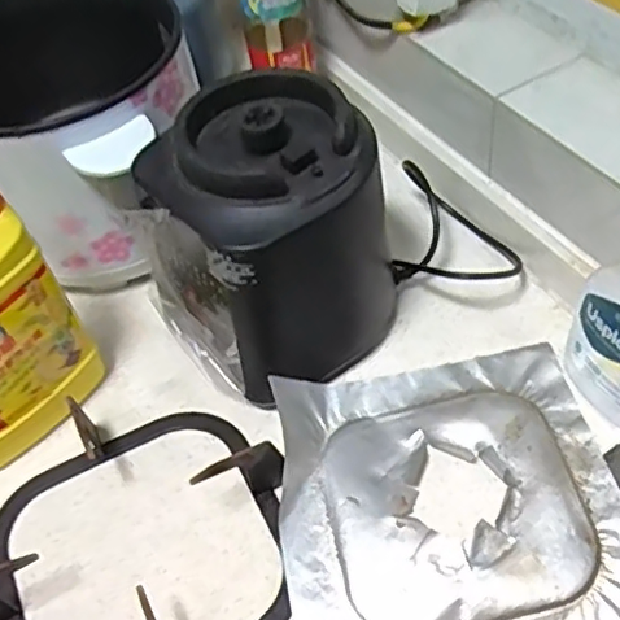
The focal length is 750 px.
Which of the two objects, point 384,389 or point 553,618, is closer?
point 553,618

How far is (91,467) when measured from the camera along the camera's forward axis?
0.639 meters

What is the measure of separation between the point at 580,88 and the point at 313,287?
0.310 meters

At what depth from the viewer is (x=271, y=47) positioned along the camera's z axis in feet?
2.878

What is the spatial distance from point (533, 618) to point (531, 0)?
583 millimetres

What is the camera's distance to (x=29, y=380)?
2.036 feet

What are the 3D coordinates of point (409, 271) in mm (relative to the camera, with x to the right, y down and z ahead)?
(93, -34, 705)

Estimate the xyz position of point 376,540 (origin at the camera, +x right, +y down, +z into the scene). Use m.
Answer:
(0.050, 0.173, 0.548)

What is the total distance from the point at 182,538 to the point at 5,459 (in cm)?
17.9

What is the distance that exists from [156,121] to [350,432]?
32.0cm

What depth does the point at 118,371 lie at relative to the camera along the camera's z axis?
2.304 feet

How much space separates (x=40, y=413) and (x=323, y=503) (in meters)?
0.255

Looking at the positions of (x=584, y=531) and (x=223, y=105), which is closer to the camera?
(x=584, y=531)

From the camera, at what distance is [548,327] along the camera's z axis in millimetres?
679

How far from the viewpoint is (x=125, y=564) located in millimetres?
575

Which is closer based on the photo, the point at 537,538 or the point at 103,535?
the point at 537,538

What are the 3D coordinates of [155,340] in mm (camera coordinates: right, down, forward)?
(-146, 31, 726)

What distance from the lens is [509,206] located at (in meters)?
0.729

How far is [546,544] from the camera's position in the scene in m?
0.536

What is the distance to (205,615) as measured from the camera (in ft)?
1.763

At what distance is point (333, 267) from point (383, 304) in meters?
0.107

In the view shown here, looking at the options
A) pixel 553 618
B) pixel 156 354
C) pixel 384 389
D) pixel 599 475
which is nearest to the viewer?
pixel 553 618

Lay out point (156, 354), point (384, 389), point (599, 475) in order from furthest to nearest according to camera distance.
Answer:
point (156, 354) → point (384, 389) → point (599, 475)
